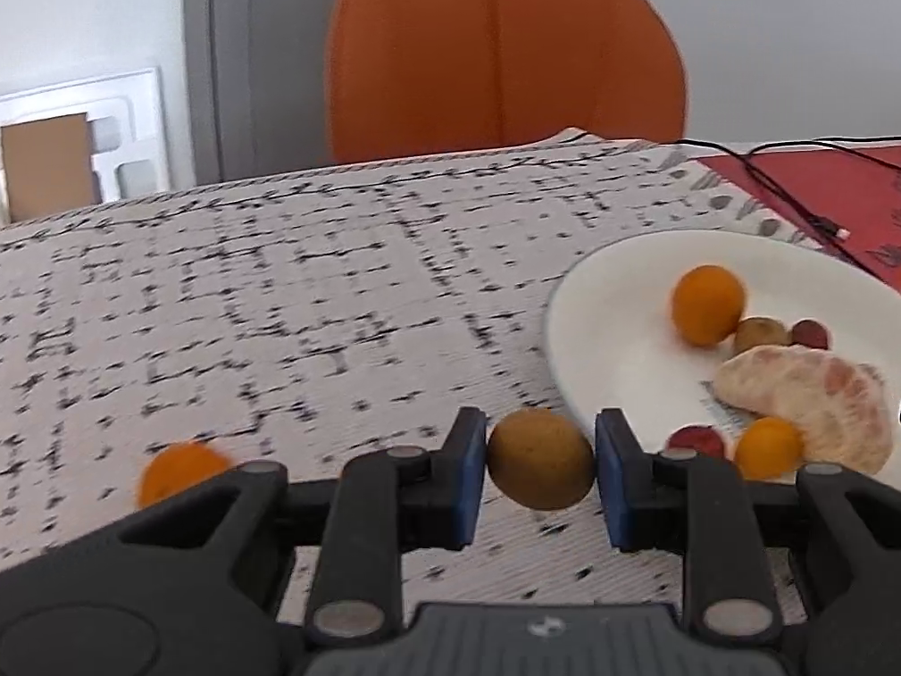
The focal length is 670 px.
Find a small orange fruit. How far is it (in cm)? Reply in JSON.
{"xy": [186, 462], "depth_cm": 18.3}
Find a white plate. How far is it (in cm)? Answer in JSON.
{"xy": [613, 346], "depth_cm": 28.9}
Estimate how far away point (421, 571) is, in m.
0.20
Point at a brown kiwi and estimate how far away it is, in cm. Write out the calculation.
Pixel: (538, 454)
Opposite edges: (519, 503), (563, 416)
Size in the image = sqrt((563 - 519)**2 + (503 - 416)**2) = 97 px
Physical size ~ 2.0 cm
Distance = focal length * physical size / size in the image = 670 * 2.0 / 97 = 13.8 cm
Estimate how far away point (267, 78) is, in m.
1.48
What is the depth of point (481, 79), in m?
0.76
